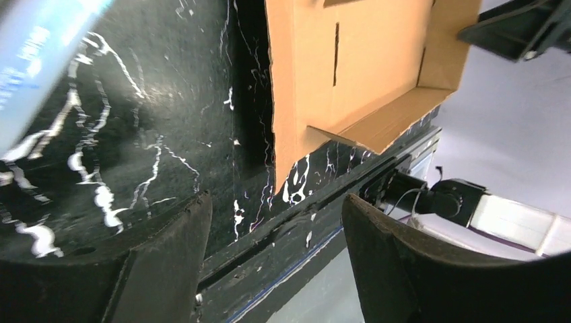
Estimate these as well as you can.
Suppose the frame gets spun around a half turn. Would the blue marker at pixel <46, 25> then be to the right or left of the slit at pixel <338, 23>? Right
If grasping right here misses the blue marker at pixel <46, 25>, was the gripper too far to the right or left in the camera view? Right
